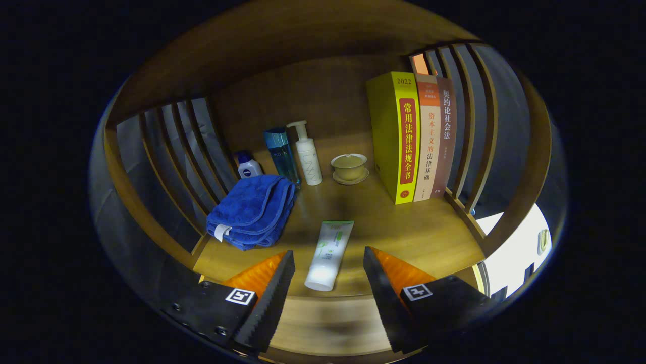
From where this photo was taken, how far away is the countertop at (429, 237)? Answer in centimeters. about 23.3 centimeters
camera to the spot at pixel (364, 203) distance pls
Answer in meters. about 0.354 meters
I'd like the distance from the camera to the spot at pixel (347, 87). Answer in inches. about 13.4 inches
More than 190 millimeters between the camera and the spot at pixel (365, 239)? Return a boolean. true
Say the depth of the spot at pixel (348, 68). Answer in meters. about 0.305 meters
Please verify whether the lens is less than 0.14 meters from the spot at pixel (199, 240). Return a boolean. false
